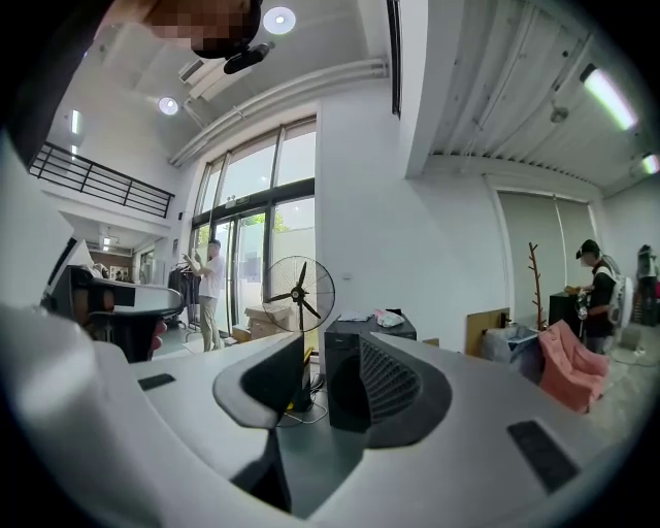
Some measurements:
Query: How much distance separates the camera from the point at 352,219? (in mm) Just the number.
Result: 2318
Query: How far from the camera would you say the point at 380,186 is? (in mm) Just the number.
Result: 2232
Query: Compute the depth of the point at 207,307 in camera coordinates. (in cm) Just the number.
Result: 238
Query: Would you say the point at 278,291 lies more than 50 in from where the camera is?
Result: yes
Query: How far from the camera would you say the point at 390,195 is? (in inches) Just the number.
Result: 86
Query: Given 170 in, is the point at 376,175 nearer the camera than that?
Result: yes
